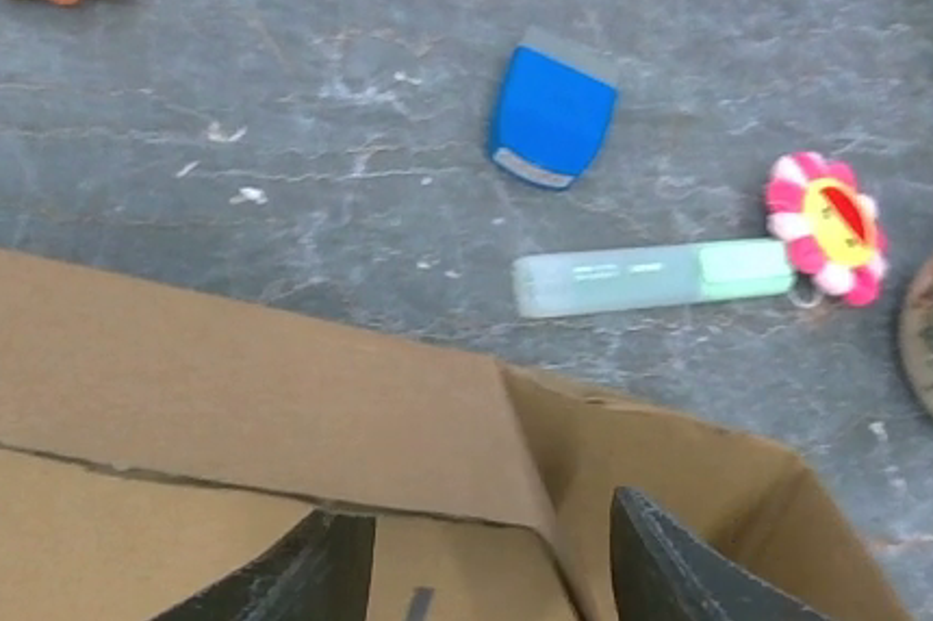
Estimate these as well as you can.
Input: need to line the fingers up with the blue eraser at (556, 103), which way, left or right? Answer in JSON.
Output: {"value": "right"}
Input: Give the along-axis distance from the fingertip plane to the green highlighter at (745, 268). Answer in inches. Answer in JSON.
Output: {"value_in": 6.6}
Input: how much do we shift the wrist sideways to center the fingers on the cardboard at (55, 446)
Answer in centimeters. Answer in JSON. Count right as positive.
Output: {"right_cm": -5.0}
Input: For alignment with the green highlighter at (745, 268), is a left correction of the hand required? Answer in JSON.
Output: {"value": false}
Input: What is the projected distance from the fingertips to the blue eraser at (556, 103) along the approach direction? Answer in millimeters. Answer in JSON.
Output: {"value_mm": 203}
